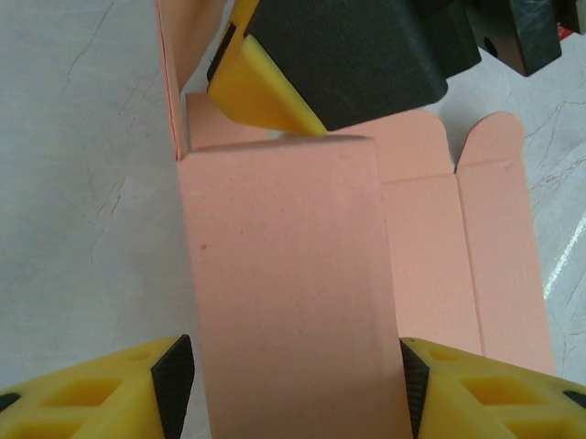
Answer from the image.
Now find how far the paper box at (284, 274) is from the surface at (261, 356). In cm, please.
approx. 1.7 cm

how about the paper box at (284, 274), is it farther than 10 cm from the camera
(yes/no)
no

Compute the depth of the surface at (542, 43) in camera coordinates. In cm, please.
approx. 8.5 cm

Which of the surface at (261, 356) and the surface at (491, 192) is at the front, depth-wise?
the surface at (261, 356)

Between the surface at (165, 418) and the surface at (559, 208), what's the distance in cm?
approx. 23.9 cm

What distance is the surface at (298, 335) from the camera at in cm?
approx. 7.1 cm

